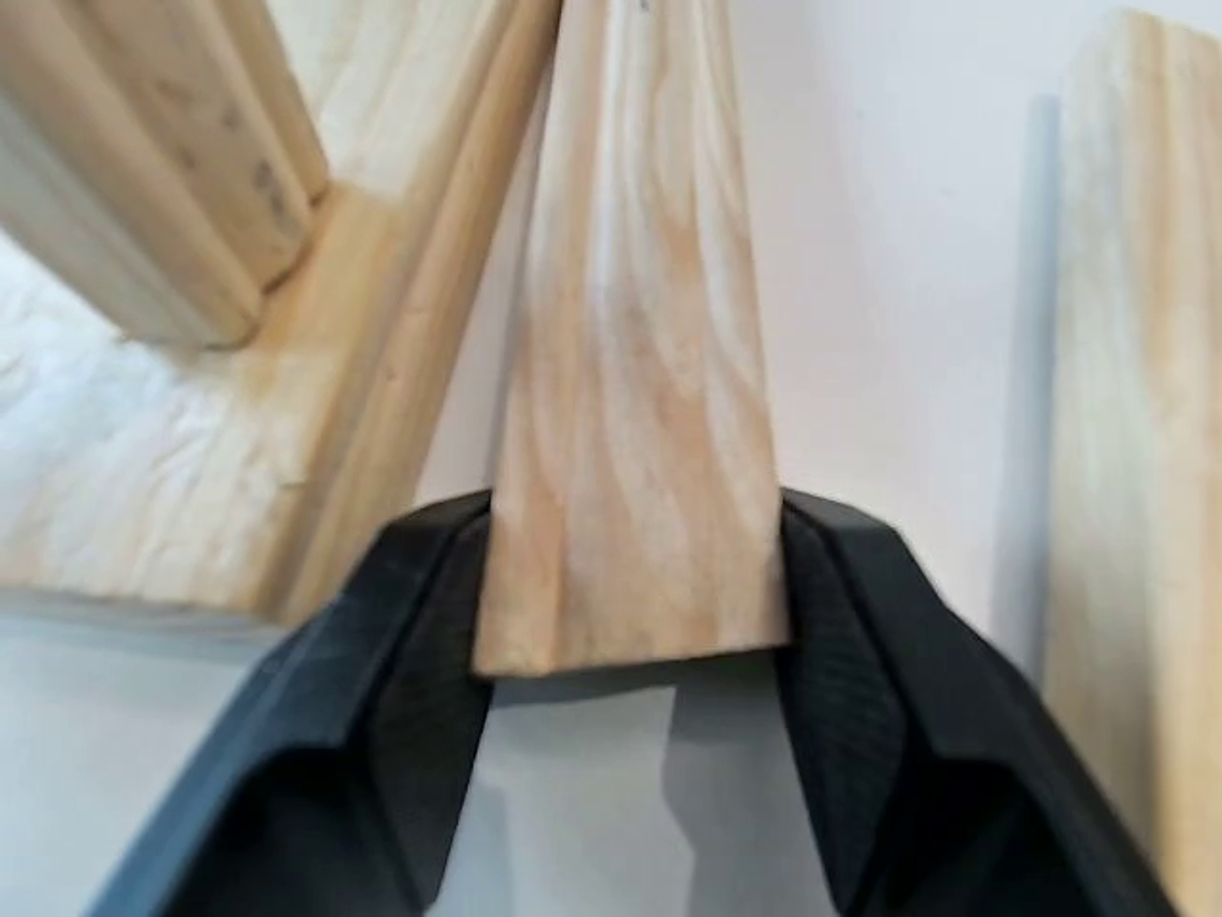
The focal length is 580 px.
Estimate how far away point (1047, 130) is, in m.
0.136
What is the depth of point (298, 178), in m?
0.083
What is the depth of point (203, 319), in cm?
7.3
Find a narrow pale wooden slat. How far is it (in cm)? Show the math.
Location: (638, 344)
Edges: (514, 338), (760, 338)
Apparent span = 760 - 514 = 246 px
True span: about 4.0 cm
Distance from the camera = focal length * true span / apparent span = 580 * 4.0 / 246 = 9.4 cm
